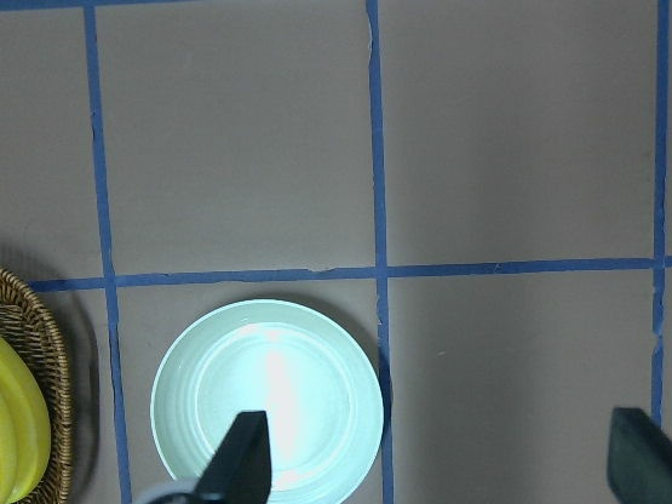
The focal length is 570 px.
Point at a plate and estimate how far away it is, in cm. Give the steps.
Location: (273, 356)
Opposite edges: (167, 351), (370, 464)
Size in pixels = √((370 − 167)² + (464 − 351)²) = 232 px
True size ≈ 19.7 cm
Depth = focal length × true size / size in pixels = 570 × 19.7 / 232 = 48.4 cm
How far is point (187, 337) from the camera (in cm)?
47.6
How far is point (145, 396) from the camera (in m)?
0.500
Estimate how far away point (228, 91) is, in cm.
46.9
